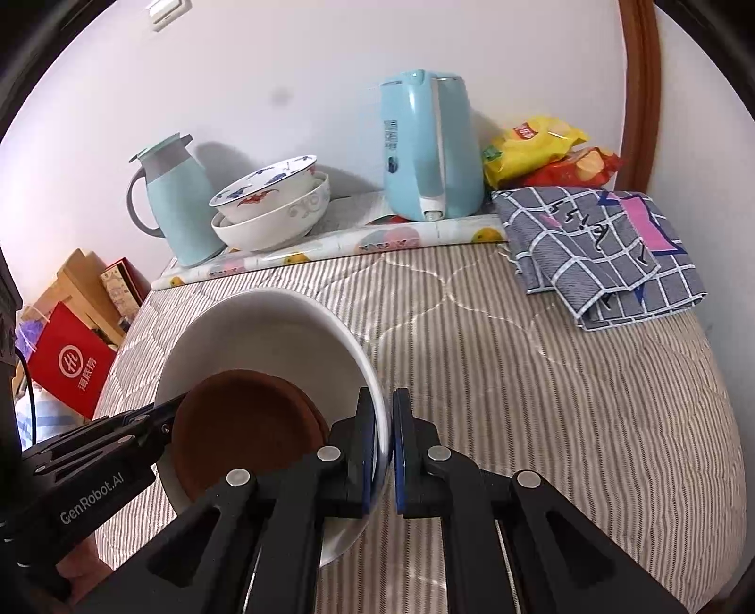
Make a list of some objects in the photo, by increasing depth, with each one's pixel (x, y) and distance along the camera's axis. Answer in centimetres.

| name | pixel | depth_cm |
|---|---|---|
| brown bowl | [258, 422] | 11.3 |
| gray plaid cloth | [613, 259] | 25.0 |
| red snack bag | [592, 167] | 26.2 |
| light blue electric kettle | [433, 171] | 27.5 |
| yellow snack bag | [540, 141] | 31.6 |
| light blue thermos jug | [180, 190] | 35.7 |

